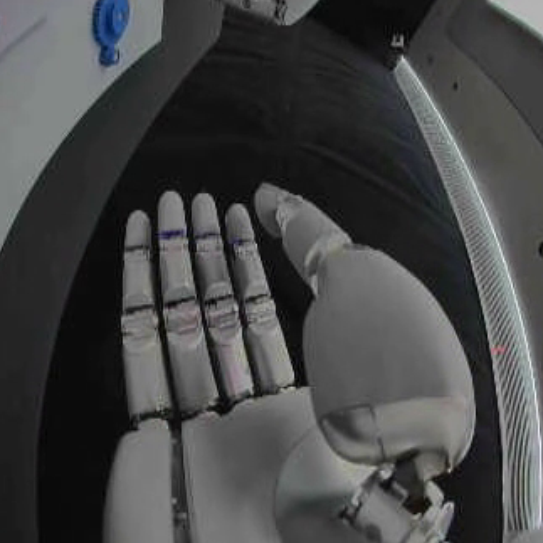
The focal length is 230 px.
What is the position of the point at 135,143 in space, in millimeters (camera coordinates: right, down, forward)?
(-251, -180, 345)

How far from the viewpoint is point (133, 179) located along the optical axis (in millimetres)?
333

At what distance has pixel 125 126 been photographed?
292 mm

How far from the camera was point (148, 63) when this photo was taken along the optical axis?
286 millimetres

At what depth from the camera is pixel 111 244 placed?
0.284 metres

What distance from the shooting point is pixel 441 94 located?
175.3cm

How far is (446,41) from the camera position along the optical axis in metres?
1.610

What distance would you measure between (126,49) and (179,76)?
0.894ft

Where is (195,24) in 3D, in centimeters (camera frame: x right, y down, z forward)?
(-19.7, -47.0, 40.1)

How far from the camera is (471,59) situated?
1.300 metres

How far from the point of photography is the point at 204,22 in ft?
1.454

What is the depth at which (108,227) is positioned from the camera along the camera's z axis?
0.290 meters

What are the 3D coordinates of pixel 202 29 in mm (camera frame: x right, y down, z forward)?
(-201, -512, 455)
